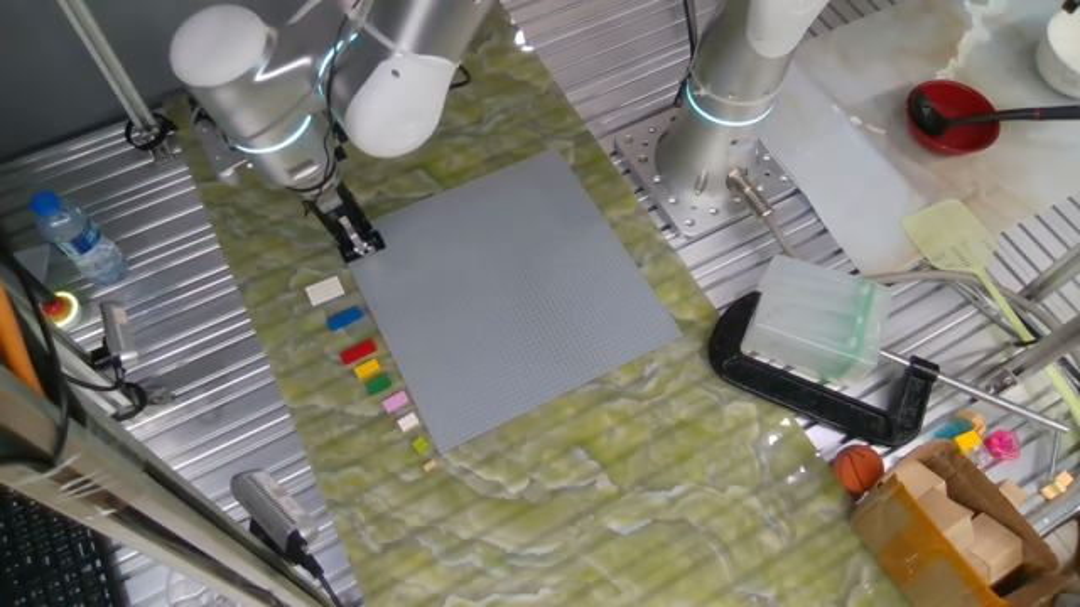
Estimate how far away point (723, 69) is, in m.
1.008
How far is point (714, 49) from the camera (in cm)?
100.2
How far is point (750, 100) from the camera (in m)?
1.039
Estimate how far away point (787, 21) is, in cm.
91.6
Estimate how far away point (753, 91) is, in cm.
102.6
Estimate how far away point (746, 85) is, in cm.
101.4
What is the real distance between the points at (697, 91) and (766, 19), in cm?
17.9
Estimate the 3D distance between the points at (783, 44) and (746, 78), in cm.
6.3
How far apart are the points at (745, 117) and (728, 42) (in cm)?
12.6
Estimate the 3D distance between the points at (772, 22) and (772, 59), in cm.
7.6
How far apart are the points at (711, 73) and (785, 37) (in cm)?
11.0
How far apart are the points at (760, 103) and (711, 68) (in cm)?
8.8
